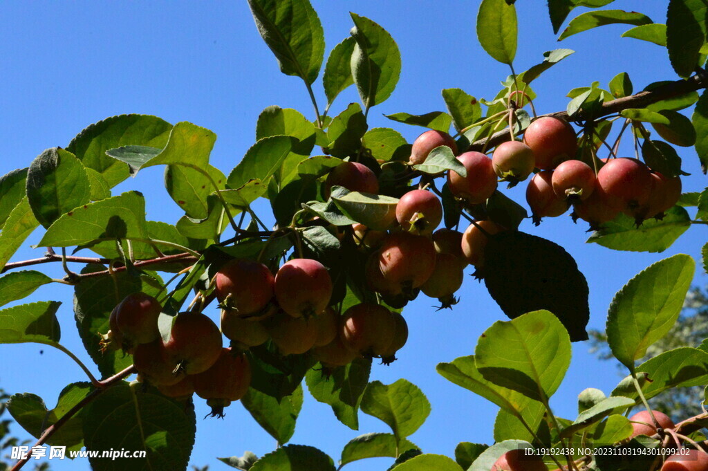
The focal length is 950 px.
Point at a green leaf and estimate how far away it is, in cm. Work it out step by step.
Pixel: (648, 308)
Endpoints: (614, 355), (684, 256)
Size in the image = sqrt((684 - 614)**2 + (355 - 256)**2) = 121 px
Physical size ~ 6.1 cm
Depth = focal length * physical size / size in the image = 950 * 6.1 / 121 = 47.9 cm
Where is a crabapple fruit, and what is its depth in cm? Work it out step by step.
Pixel: (224, 381)
Endpoints: (207, 405), (243, 353)
Size in the image = sqrt((243 - 207)**2 + (405 - 353)**2) = 63 px
Physical size ~ 3.1 cm
Depth = focal length * physical size / size in the image = 950 * 3.1 / 63 = 46.7 cm
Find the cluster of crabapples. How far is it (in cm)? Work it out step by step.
Pixel: (559, 176)
Endpoints: (415, 148), (678, 197)
Size in the image = sqrt((678 - 415)**2 + (197 - 148)**2) = 268 px
Physical size ~ 13.7 cm
Depth = focal length * physical size / size in the image = 950 * 13.7 / 268 = 48.6 cm
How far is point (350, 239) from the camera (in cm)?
49.3
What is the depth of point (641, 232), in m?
0.60
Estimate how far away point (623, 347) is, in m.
0.48
